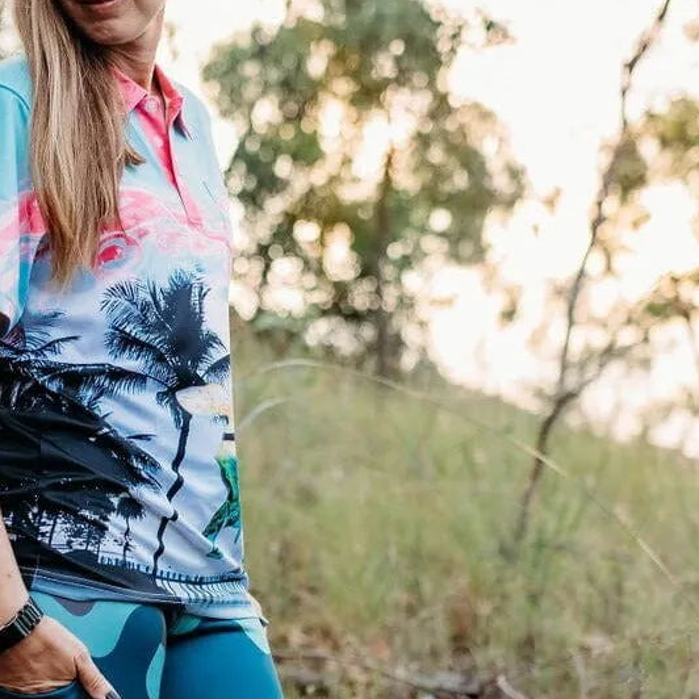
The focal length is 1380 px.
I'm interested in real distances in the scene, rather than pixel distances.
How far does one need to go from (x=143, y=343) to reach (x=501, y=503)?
11.5 ft

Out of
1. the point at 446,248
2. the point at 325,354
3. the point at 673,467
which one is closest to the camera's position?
the point at 673,467

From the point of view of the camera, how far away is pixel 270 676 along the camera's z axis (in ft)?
6.22

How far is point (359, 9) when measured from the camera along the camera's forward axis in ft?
38.3

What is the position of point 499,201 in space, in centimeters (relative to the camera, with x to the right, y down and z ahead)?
(177, -175, 1636)

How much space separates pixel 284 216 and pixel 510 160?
3.46m

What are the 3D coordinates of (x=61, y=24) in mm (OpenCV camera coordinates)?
(-390, -440, 1833)

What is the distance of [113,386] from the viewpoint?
1.73 metres

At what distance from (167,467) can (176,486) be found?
0.03 meters

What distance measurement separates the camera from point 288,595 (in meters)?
4.82

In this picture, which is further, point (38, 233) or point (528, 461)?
point (528, 461)

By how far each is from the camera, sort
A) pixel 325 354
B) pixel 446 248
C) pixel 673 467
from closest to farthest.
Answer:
pixel 673 467 → pixel 325 354 → pixel 446 248

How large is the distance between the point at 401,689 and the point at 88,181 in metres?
2.84

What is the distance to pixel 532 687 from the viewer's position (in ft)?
14.1

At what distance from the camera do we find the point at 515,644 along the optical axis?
447 cm

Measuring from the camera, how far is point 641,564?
16.2ft

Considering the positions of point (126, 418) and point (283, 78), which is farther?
point (283, 78)

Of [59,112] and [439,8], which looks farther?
[439,8]

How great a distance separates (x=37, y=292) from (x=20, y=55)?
1.11 ft

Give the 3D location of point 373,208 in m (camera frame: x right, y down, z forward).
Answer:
(0.31, -1.84, 18.00)

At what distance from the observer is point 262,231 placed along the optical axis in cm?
1749

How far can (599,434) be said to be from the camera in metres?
6.55

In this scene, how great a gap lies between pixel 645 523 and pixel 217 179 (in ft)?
13.7
